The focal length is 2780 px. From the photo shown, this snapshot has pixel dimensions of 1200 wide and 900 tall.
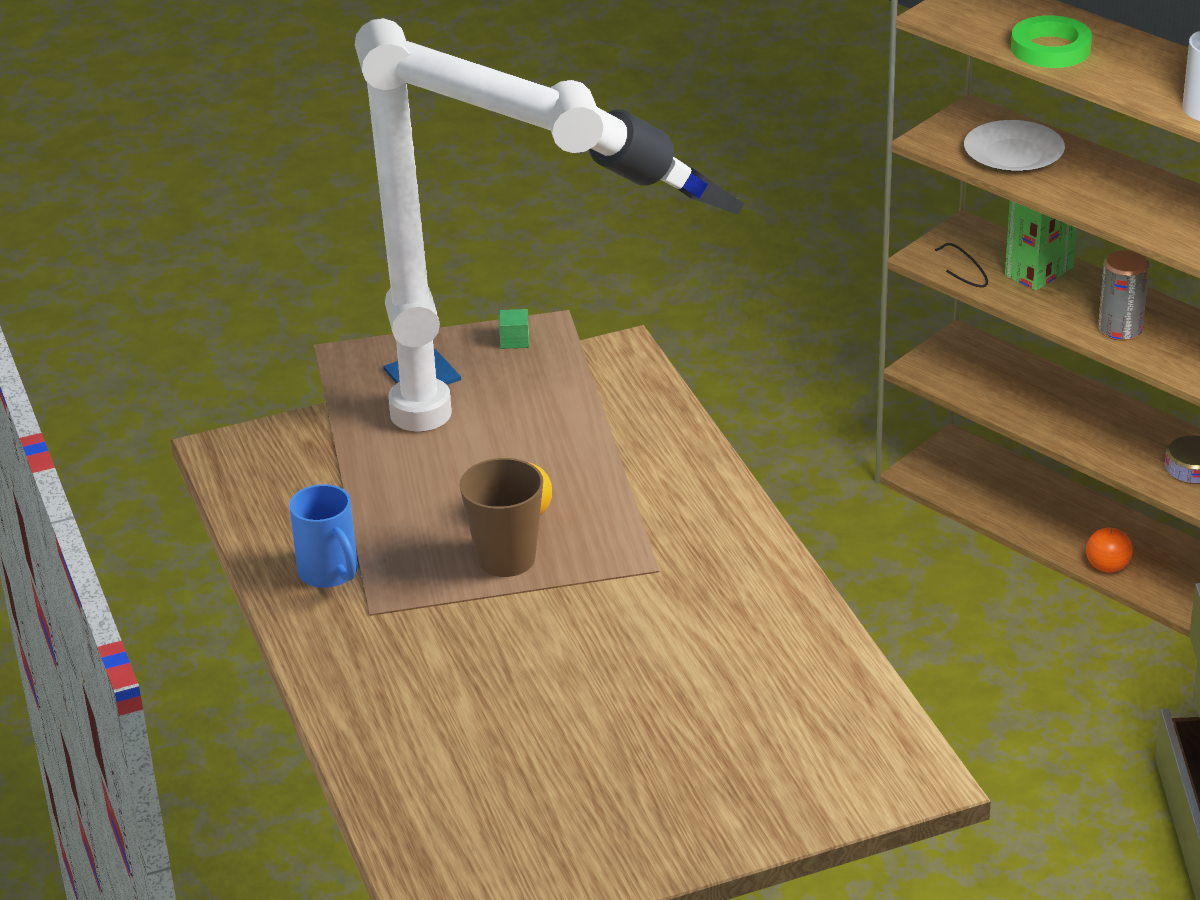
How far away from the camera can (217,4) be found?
605.9cm

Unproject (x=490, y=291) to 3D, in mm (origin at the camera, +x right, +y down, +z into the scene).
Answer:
(-201, -291, 5103)

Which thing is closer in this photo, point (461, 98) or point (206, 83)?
point (461, 98)

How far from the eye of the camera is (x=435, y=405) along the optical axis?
3188mm

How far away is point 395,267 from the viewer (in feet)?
10.128

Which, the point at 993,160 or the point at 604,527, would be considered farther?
the point at 993,160

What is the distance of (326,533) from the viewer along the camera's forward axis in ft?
9.652

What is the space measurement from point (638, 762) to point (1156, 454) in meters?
1.749

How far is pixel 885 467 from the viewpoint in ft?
15.200

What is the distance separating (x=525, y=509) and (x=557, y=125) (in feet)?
1.322

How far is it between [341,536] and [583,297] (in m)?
2.193

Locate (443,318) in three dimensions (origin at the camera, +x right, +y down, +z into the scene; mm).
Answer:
(-283, -238, 5036)

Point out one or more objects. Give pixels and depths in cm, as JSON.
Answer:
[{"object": "cup", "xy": [503, 513], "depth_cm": 291.9}, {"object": "mug", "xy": [323, 535], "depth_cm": 294.3}]

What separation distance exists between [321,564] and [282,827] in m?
1.117

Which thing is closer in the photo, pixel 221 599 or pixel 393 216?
pixel 393 216

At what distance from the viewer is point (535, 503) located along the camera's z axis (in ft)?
9.632

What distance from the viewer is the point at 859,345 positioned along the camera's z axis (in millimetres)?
4924

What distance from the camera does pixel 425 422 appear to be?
319.2 centimetres
